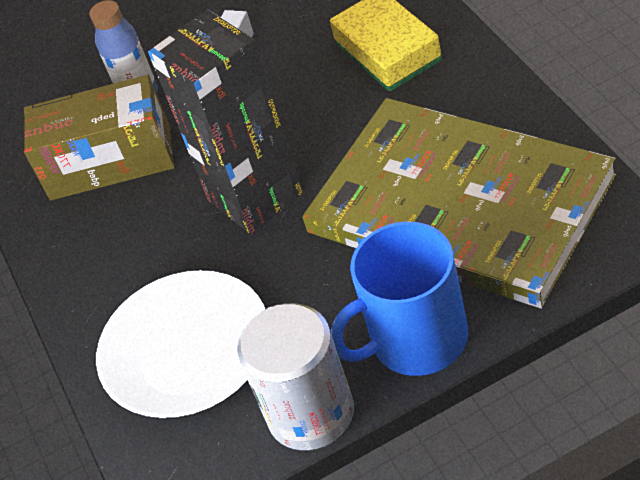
> Check whether the distance from the camera to the bottle located at (118, 44) exceeds 60 centimeters.
Yes
> Nearer to camera: the box located at (97, 137), or the spot at (30, 416)?
The box located at (97, 137)
> Compared with the spot at (237, 186), is the spot at (459, 12) farther from the camera?
Yes
> I want to know how far the book located at (467, 194) is from the camera.
118 centimeters
> What distance is the spot at (349, 255) from the camera at?
120 centimeters
> How much farther into the scene does the spot at (55, 405) lie than the spot at (109, 360)?
118 centimeters
